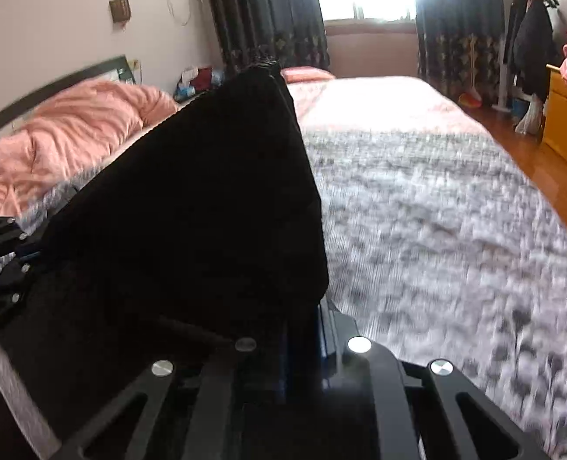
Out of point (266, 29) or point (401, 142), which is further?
point (266, 29)

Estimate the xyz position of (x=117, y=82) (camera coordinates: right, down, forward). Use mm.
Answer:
(-929, -801, 1107)

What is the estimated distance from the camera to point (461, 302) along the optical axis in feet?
0.673

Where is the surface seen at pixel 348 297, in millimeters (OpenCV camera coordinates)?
(59, 63, 238)

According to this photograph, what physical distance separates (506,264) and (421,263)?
0.106 metres

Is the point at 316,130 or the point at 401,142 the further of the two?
the point at 316,130

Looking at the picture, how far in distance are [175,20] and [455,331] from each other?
3100 millimetres

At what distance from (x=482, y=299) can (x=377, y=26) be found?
3.012 metres

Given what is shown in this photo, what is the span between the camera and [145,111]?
122.8 centimetres

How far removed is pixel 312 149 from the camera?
51.5 centimetres

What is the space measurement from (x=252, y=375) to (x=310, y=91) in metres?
1.151

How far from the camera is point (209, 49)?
2594 mm

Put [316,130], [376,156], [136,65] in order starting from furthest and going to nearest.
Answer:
[136,65] > [316,130] > [376,156]

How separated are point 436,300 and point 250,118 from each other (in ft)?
0.735

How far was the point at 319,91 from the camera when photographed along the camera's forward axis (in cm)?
99.3

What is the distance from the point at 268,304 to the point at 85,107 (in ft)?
4.448

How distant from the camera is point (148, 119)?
1.250 m

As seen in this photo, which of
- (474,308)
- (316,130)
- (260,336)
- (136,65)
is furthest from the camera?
(136,65)

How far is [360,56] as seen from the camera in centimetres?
234.9

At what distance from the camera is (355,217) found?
1.066 ft

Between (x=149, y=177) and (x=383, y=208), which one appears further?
(x=383, y=208)

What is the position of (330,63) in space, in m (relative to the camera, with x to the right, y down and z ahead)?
(0.482, -1.807, 2.480)

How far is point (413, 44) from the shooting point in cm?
210.2
